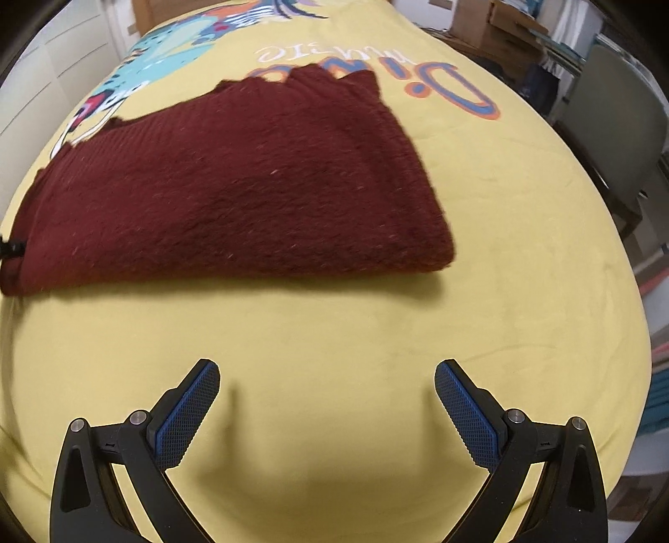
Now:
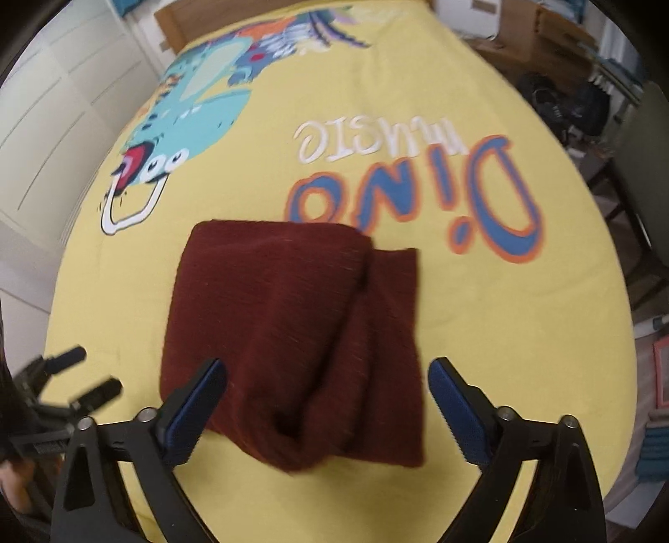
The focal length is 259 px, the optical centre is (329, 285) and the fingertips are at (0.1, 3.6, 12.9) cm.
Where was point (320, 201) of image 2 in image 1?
[276, 75]
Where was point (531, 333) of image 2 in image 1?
[515, 166]
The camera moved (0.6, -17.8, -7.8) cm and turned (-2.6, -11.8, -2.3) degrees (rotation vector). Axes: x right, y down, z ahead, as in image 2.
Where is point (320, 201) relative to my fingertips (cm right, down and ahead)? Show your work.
Match in image 1: (276, 75)
Lens distortion: too large to triangulate
Estimated depth ≈ 32.1 cm
Right of the camera ≈ -1.2 cm
Down from the camera ≈ -10.9 cm
Offset = (right, down, depth) − fingertips = (-1.2, -10.9, 32.1) − (0.1, 3.6, 12.9) = (-1.3, -14.5, 19.2) cm
Is that point where the fingertips would close? no
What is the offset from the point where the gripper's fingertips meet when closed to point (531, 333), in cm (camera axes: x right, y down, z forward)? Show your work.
Match in image 1: (515, 166)
Lens distortion: too large to triangulate
Estimated depth ≈ 22.2 cm
Right of the camera ≈ 22.7 cm
Down from the camera ≈ 5.4 cm
Offset = (right, down, depth) − fingertips = (22.7, 5.4, 22.2) − (0.1, 3.6, 12.9) = (22.6, 1.8, 9.3) cm
Is that point where the fingertips would close? no
